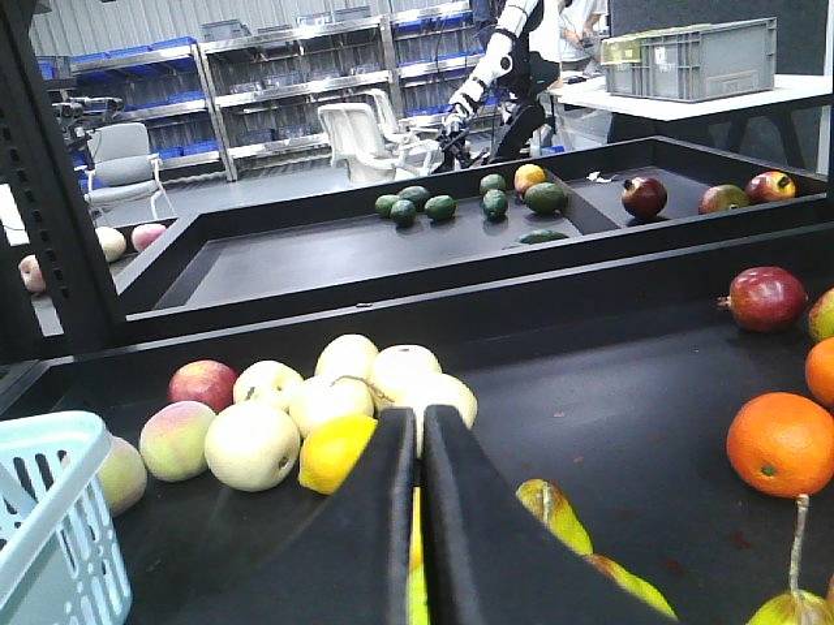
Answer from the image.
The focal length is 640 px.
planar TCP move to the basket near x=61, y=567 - 21.8 cm to the left, 23.6 cm down
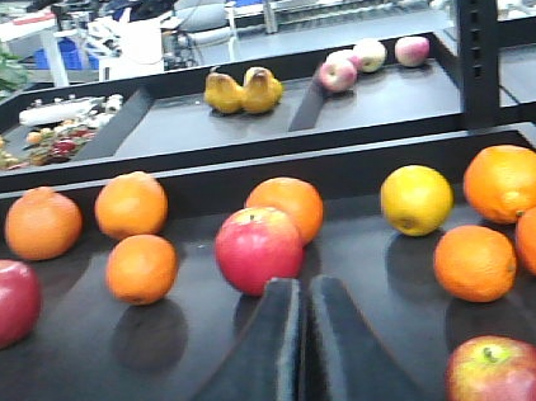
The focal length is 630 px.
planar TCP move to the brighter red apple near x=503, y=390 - 12.9 cm to the right, 19.6 cm down
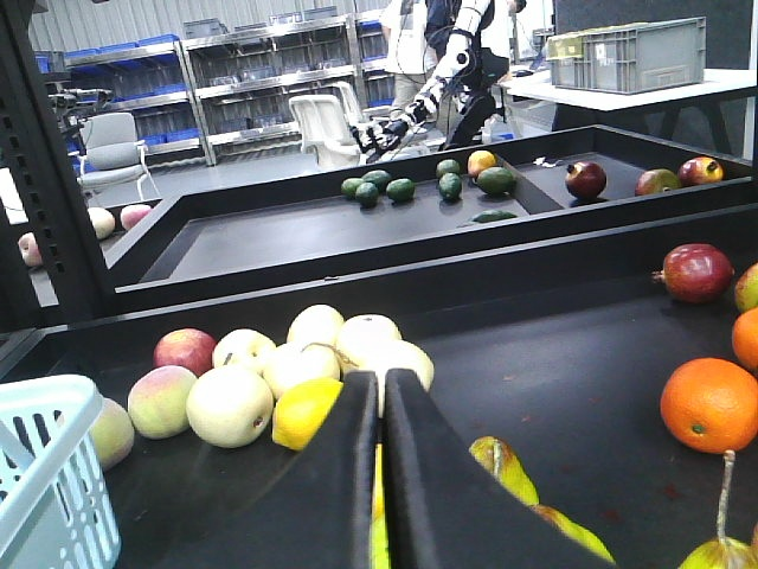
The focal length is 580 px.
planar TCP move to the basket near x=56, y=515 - 21.8 cm to the left, 23.5 cm down
